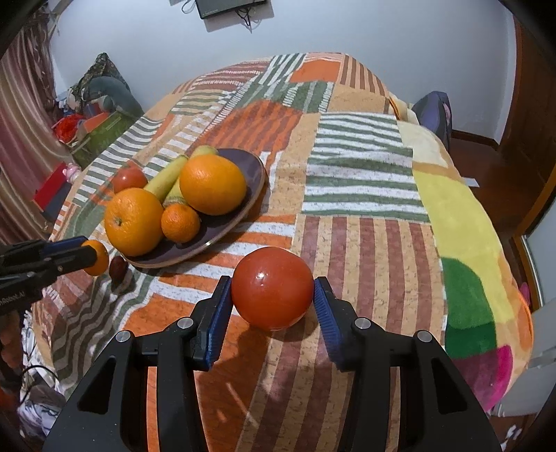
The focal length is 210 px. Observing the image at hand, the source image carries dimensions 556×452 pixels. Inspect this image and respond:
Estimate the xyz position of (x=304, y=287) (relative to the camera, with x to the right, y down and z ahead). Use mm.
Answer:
(17, 29, 107)

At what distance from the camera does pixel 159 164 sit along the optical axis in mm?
314

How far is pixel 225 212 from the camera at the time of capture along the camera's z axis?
0.189 m

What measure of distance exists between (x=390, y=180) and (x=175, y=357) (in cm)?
24.0

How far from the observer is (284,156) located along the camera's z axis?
0.240 m

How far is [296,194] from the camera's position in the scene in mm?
222

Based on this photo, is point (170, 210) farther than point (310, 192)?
No

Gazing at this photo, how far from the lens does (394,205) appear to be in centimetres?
18.4

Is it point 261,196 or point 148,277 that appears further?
point 261,196

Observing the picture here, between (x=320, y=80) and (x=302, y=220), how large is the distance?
394 millimetres

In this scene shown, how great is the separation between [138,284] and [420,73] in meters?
1.656

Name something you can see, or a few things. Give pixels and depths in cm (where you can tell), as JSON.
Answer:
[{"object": "plate", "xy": [252, 165], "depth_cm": 23.3}, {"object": "small dark red fruit", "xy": [117, 268], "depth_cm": 18.3}, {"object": "red tomato", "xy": [272, 292], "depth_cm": 10.1}, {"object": "cushion", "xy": [100, 87]}]

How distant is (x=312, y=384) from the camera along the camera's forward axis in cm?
10.5

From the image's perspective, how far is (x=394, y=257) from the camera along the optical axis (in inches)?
5.86

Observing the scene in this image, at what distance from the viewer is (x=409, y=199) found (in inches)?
7.40

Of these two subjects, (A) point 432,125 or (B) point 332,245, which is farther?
(A) point 432,125

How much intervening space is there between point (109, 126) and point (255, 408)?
1735 millimetres

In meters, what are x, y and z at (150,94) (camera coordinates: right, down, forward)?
(-0.898, -1.008, 1.172)
